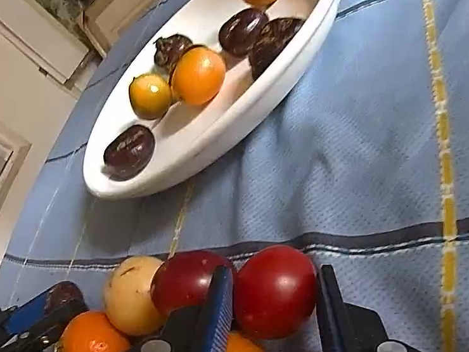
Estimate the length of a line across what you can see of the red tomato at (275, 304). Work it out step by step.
True size ≈ 3.0 cm
Endpoints: (275, 245), (275, 338)
Size in pixels = 338 - 245 = 93 px
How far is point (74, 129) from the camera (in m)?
0.545
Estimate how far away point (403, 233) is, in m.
0.133
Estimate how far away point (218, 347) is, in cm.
8.6
